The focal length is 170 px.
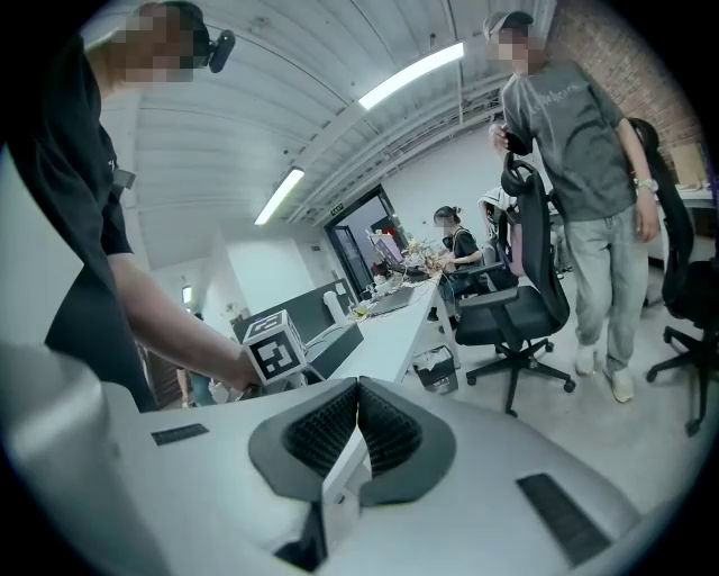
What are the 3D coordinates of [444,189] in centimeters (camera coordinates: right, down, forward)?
(169.4, -202.7, 288.5)

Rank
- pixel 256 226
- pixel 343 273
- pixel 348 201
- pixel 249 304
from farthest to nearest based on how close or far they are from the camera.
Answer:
pixel 343 273 → pixel 348 201 → pixel 256 226 → pixel 249 304

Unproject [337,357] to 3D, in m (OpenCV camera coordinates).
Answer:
(-0.063, 0.190, 0.467)

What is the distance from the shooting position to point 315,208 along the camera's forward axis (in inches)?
141.70

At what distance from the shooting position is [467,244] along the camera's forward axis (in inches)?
53.07

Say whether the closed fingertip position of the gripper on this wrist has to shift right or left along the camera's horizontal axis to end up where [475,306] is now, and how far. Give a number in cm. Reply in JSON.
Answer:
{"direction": "right", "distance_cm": 46.9}

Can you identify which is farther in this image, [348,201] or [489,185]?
[348,201]

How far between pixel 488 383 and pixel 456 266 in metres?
1.025

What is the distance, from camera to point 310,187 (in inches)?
111.71

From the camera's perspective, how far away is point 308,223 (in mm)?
3999

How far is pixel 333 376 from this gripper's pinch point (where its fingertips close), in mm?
360

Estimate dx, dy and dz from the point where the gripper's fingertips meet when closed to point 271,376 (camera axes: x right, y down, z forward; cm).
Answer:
(-10.8, 5.8, 8.7)

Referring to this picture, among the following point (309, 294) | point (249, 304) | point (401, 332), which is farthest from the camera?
point (249, 304)

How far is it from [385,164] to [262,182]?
91.68 inches

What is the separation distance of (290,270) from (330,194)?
1870 millimetres

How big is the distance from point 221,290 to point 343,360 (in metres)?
3.389

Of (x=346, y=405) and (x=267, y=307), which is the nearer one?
(x=346, y=405)

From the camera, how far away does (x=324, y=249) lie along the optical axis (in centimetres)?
420.3

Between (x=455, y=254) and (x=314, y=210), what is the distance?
134.79 inches

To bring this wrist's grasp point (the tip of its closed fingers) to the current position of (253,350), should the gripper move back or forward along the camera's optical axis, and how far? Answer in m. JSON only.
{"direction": "forward", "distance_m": 0.085}

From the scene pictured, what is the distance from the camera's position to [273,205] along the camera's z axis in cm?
213.8

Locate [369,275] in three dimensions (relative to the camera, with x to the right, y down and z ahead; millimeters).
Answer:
(260, -433, 4540)

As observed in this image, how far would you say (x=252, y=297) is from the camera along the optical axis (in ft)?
8.069

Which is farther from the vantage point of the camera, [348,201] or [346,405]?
[348,201]

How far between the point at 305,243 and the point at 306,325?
3307 millimetres

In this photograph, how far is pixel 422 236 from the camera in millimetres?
3401

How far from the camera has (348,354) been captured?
50.4cm
